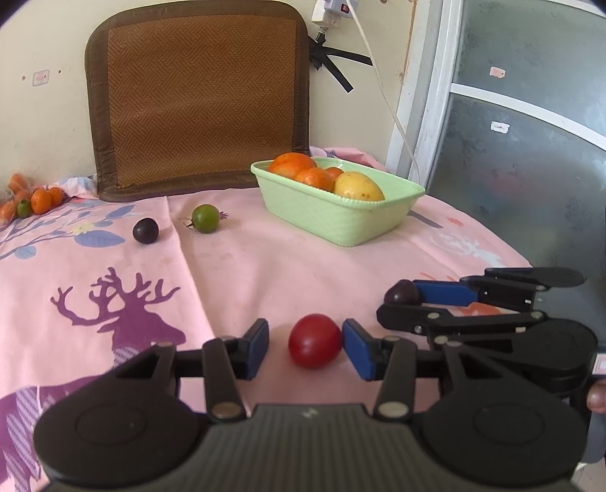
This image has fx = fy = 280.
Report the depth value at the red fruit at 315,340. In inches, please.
5.4 in.
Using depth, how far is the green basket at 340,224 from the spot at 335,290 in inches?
2.8 in.
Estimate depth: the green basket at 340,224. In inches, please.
10.3 in.
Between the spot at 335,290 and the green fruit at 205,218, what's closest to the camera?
The spot at 335,290.
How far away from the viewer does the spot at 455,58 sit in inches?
17.2 in.
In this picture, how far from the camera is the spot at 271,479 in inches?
1.6 in.
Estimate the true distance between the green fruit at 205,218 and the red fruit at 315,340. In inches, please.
7.0 in.
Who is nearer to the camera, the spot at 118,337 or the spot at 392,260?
The spot at 118,337.
